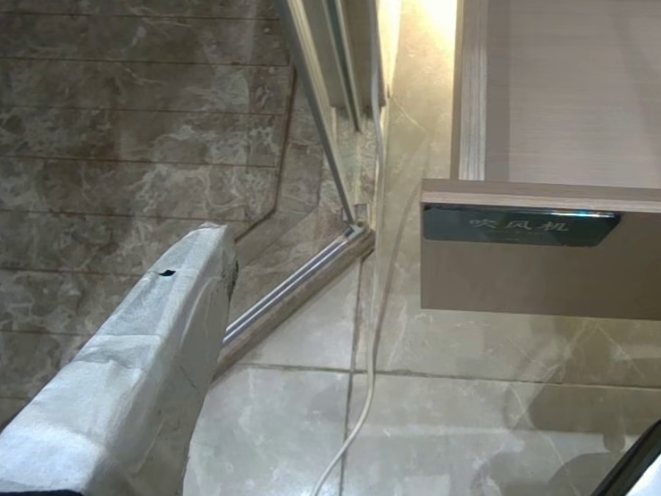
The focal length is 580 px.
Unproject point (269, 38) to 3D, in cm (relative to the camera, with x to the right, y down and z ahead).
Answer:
(-7.6, -27.0, 77.0)

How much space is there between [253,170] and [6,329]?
31.6cm

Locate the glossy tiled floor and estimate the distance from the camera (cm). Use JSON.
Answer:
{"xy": [458, 434], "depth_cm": 59.9}

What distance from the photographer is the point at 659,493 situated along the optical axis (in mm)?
358

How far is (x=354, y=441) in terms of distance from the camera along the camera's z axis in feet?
1.991

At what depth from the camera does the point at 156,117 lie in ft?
2.449

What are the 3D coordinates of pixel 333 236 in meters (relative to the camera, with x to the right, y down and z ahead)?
(0.005, -0.013, 0.656)

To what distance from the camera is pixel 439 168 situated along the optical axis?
69.9 centimetres

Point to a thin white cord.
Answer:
(368, 402)

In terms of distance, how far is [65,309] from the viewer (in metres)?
0.668

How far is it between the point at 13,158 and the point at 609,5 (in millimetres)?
675

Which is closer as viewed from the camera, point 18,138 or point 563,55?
point 563,55

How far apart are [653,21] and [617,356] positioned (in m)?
0.349

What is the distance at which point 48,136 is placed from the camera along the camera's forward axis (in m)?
0.749

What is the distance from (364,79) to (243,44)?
213 millimetres

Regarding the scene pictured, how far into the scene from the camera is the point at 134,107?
0.754m

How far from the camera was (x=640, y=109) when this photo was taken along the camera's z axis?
445 mm

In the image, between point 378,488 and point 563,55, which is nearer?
point 563,55

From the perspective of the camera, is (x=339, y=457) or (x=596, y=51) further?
(x=339, y=457)
